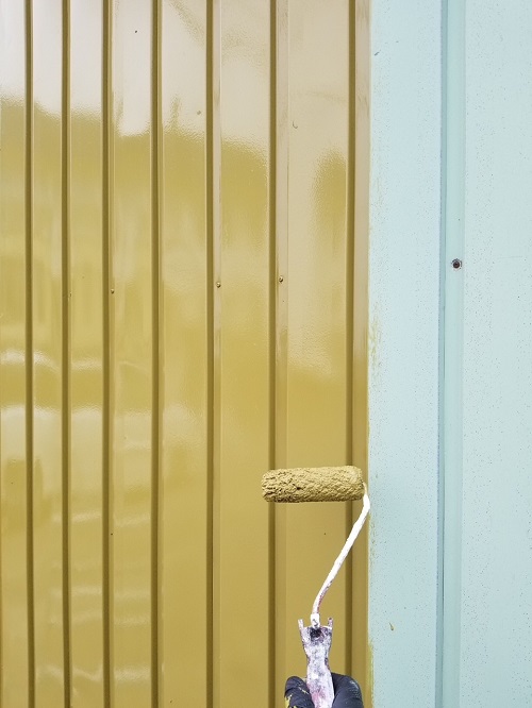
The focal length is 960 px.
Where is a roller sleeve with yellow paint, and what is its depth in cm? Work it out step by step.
Location: (313, 484)
Endpoints: (262, 486), (363, 483)
Size in pixels = sqrt((363 - 262)**2 + (486 - 483)**2) = 101 px
Actual size ~ 11.5 cm
Depth = focal length * actual size / size in pixels = 960 * 11.5 / 101 = 109.3 cm
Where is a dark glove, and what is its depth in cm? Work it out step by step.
Location: (341, 693)
Endpoints: (284, 693), (361, 693)
Size in pixels = 361 - 284 = 77 px
Actual size ~ 8.0 cm
Depth = focal length * actual size / size in pixels = 960 * 8.0 / 77 = 99.7 cm
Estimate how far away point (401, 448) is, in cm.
115.1
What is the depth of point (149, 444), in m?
1.27
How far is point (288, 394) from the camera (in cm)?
120.7
